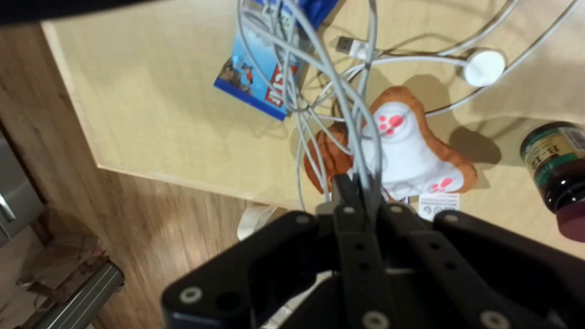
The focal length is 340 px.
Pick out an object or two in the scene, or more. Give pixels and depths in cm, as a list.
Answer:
- blue packet (264, 67): 28.7 cm
- orange-and-white plush toy (406, 146): 25.3 cm
- USB plug (359, 49): 27.5 cm
- round white puck (484, 67): 25.7 cm

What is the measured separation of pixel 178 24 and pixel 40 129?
192.6cm

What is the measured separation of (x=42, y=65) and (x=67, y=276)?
1281 millimetres

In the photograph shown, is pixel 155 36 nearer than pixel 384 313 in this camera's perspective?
No

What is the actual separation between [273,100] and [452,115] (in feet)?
0.517

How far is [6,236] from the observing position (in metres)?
1.947

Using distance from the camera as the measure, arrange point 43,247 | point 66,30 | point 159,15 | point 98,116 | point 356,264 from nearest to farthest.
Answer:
1. point 356,264
2. point 159,15
3. point 66,30
4. point 98,116
5. point 43,247

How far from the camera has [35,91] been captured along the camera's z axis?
1615mm

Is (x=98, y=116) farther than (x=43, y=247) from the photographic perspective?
No

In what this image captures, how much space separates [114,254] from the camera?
7.702 ft

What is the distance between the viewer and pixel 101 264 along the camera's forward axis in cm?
232.9

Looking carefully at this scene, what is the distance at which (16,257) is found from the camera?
6.830ft

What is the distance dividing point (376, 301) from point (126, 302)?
3.223m

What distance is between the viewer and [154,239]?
6.870 ft

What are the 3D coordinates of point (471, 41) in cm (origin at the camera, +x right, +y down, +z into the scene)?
(13.4, -9.4, 25.4)

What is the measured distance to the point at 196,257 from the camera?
207.7 cm

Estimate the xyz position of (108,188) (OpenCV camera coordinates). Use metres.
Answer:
(-1.062, 0.131, 1.910)

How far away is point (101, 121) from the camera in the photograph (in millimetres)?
408
